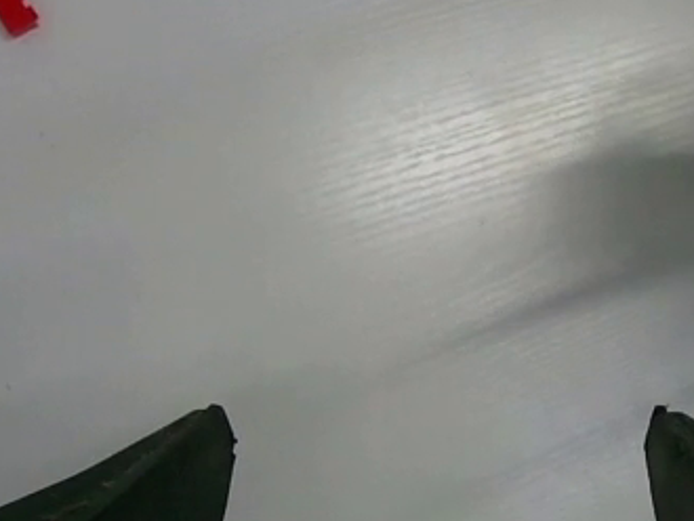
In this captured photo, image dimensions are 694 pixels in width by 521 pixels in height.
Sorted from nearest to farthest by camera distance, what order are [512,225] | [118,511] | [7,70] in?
[118,511]
[7,70]
[512,225]

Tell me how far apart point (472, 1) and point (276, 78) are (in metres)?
0.086

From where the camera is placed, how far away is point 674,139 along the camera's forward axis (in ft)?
1.162

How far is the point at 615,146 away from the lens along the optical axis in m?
0.351

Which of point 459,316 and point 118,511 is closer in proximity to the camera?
point 118,511

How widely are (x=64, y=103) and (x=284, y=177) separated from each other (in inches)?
3.24

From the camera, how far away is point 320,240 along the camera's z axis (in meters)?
0.336

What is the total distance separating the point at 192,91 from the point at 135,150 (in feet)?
0.101

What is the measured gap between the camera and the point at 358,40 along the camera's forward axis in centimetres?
33.5

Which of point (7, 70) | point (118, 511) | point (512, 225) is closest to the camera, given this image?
point (118, 511)

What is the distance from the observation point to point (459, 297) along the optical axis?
344 mm

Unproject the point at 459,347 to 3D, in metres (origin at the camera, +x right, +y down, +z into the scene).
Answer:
(0.048, 0.037, 0.344)

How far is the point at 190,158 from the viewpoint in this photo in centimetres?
32.9

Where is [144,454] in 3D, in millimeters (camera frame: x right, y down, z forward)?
(-29, 29, 124)

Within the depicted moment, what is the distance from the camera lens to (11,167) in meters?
0.321

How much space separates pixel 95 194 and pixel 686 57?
0.827 ft

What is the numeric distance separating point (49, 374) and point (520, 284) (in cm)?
18.8

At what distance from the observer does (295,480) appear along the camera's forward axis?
337 millimetres

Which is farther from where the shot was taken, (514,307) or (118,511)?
(514,307)

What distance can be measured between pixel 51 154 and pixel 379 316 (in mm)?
136

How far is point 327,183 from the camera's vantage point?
13.20 inches

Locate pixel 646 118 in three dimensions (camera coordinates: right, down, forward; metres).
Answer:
(0.131, -0.063, 0.352)
